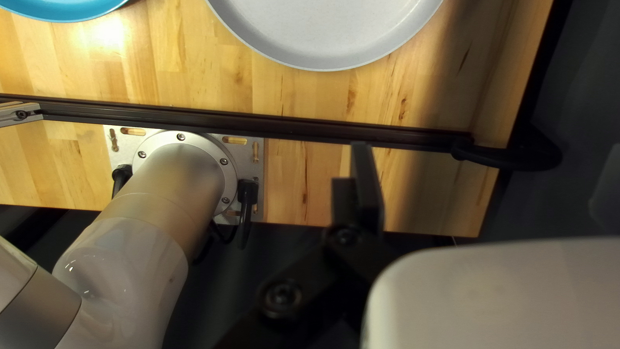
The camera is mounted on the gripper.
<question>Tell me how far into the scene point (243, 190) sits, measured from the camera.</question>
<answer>Roughly 50.3 centimetres.</answer>
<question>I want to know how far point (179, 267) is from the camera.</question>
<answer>Roughly 34.6 centimetres.</answer>
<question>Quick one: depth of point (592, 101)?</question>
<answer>Roughly 40.8 centimetres.</answer>
